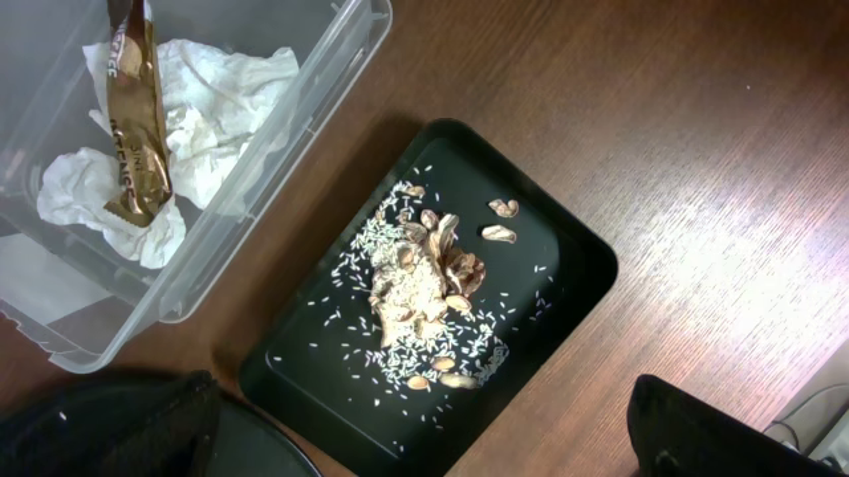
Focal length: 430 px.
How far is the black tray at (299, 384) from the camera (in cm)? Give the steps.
True span ~ 27.8 cm
Edge pixels: (323, 449), (535, 184)
Span in the image = sqrt((535 - 323)**2 + (449 - 184)**2) = 339 px
Depth = focal length * true span / span in the image = 430 * 27.8 / 339 = 35.3 cm
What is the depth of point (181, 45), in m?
0.316
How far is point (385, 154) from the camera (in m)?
0.352
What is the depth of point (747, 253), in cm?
36.8
